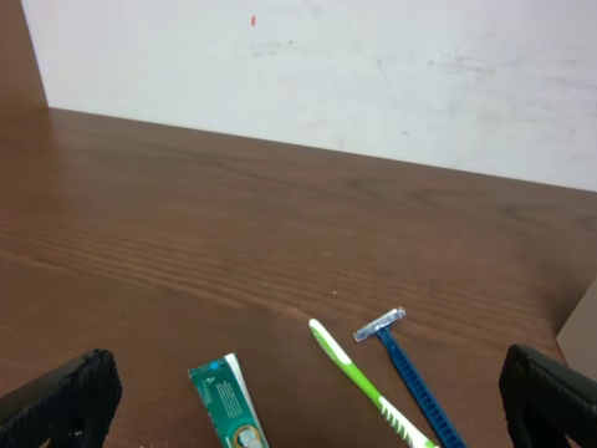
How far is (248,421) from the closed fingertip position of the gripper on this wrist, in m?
0.164

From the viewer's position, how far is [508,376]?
0.284ft

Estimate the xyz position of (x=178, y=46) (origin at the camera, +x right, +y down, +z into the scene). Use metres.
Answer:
(-0.172, -0.254, 0.577)

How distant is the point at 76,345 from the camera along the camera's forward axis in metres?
0.289

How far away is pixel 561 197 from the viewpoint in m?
0.550

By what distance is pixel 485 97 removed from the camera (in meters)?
0.532

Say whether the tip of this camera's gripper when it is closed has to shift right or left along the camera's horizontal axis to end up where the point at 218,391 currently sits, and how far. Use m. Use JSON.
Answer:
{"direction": "left", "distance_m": 0.050}

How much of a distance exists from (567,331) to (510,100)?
334 mm

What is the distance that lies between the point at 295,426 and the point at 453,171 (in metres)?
0.457

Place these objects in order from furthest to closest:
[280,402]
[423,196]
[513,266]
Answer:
[423,196] → [513,266] → [280,402]

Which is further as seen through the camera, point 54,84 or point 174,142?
point 54,84

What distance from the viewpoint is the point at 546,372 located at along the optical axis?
76 mm

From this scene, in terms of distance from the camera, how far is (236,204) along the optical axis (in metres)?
0.468

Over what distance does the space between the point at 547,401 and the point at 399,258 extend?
0.337 m

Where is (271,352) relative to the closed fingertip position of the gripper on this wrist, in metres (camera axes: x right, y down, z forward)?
(-0.019, 0.061, 0.203)

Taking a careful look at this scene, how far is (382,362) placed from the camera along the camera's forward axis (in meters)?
0.296

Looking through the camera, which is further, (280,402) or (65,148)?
(65,148)

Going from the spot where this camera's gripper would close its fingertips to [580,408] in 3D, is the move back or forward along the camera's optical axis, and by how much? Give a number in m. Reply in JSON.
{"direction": "back", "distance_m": 0.030}

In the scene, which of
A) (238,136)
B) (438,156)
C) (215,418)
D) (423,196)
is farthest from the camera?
(238,136)

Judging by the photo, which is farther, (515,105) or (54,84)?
(54,84)

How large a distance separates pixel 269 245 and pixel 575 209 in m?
0.410

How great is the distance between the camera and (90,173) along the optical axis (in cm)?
50.0

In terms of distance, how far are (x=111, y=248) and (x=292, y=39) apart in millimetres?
357

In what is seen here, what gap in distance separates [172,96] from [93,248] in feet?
1.063

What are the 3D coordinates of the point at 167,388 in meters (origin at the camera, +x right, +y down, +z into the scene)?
(-0.087, 0.109, 0.267)

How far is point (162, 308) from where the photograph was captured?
32.6 cm

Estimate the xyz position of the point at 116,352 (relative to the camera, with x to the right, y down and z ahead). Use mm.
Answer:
(-130, 92, 287)
